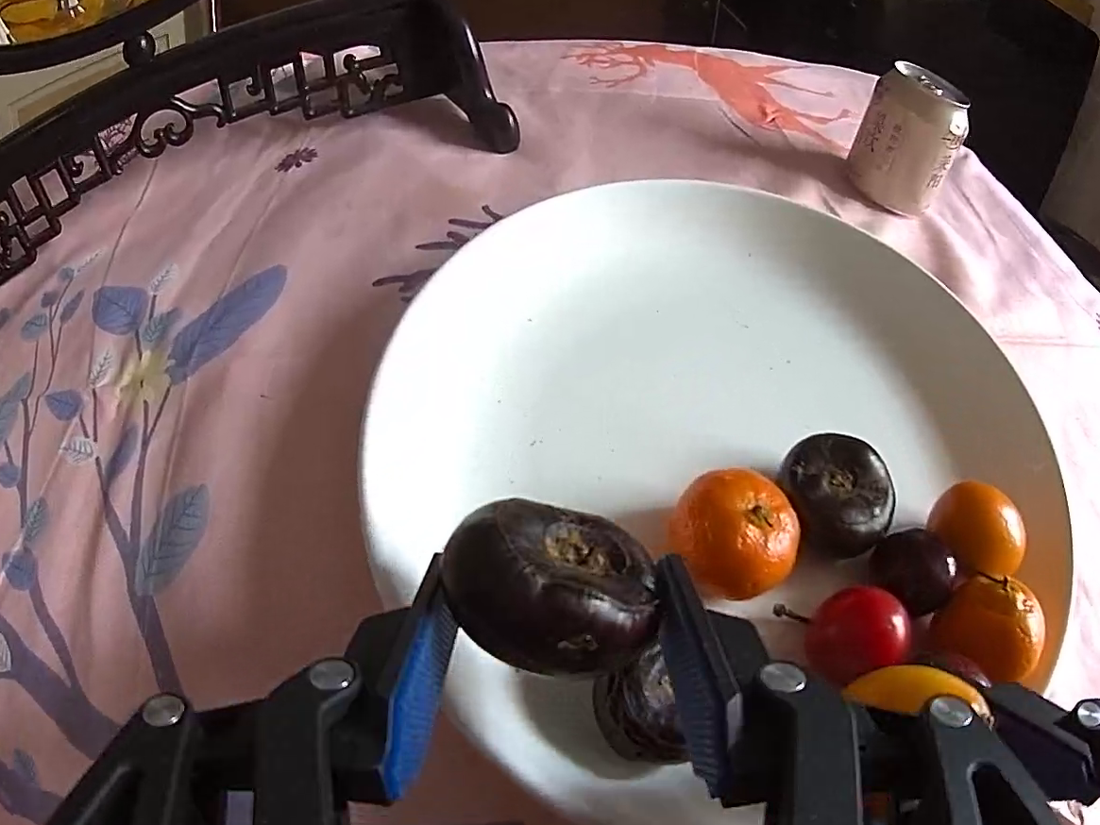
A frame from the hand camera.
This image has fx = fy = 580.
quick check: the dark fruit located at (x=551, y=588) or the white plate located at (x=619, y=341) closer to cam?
the dark fruit

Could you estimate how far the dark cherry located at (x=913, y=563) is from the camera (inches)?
5.8 inches

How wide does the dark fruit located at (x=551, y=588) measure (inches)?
1.6 inches

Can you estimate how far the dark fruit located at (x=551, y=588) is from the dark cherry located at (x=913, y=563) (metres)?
0.120 metres

